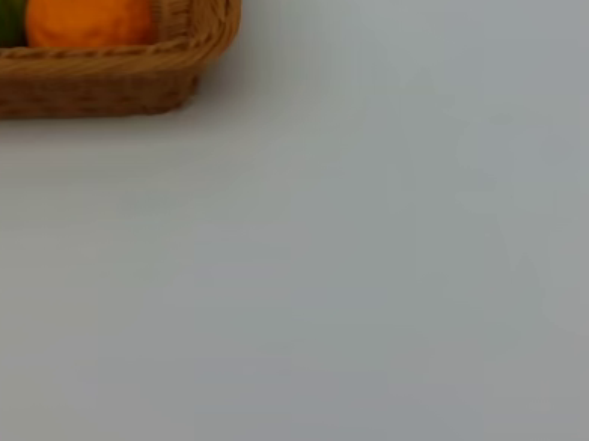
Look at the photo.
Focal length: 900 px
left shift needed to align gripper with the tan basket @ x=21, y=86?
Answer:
yes
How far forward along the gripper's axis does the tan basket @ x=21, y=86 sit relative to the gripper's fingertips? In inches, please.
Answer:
about 15 inches
